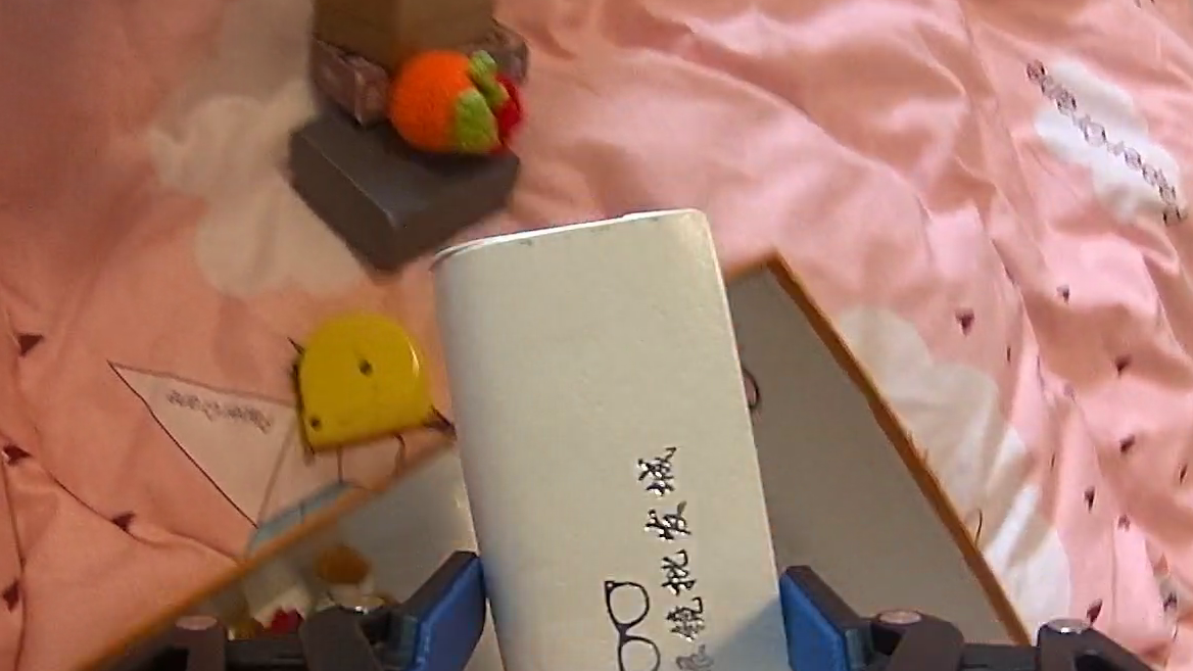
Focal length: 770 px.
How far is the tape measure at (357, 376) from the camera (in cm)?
31.2
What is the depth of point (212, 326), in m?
0.28
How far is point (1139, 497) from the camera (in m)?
0.43
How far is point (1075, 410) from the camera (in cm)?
42.3
